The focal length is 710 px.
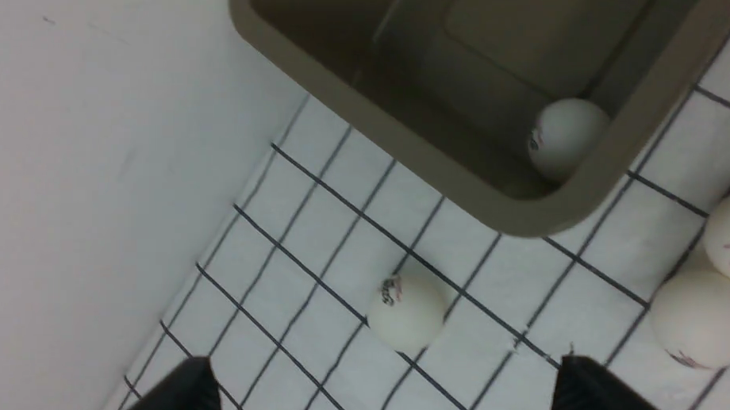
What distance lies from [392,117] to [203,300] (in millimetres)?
215

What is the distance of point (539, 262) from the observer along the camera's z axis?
0.350 metres

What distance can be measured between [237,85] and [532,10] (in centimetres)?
16.6

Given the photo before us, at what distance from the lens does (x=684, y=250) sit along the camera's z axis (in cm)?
32.0

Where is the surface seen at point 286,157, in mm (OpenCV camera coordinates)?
(-48, -29, 440)

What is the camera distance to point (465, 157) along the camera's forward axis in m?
0.304

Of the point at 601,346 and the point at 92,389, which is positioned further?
the point at 92,389

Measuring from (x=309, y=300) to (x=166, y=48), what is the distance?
0.157 metres

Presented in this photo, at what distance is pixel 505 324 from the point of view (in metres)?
0.346

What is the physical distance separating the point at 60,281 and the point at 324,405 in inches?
6.17

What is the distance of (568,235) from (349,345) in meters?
0.132

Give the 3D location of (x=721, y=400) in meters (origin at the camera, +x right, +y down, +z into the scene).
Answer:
(0.149, 0.082, 0.297)

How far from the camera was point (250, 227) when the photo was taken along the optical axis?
445 millimetres

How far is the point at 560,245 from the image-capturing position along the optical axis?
0.347 metres

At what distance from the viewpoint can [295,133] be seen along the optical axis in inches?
17.46

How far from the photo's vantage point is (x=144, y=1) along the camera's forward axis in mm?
338

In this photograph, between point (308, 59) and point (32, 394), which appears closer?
point (308, 59)

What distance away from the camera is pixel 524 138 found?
1.215ft

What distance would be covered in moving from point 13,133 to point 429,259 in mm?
208

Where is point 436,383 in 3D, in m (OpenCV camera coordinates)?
(0.035, 0.089, 0.354)

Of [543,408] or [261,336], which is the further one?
[261,336]
